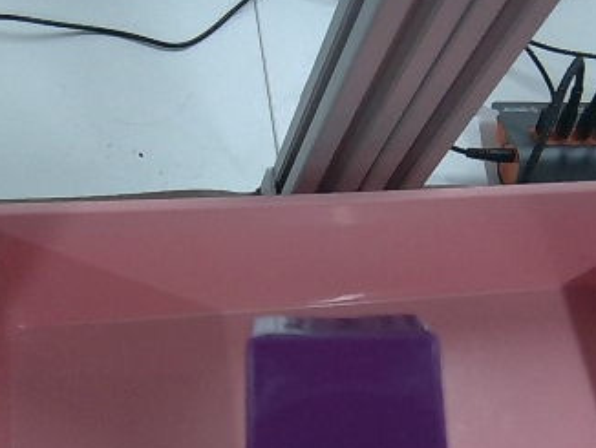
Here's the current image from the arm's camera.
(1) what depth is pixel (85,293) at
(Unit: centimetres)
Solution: 35.3 cm
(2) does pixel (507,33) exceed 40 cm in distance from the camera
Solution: no
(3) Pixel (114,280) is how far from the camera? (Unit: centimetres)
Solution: 34.8 cm
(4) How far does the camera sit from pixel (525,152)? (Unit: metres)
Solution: 0.574 m
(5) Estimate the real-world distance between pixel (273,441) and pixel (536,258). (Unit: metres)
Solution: 0.299 m
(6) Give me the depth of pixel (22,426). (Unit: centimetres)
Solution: 35.4 cm
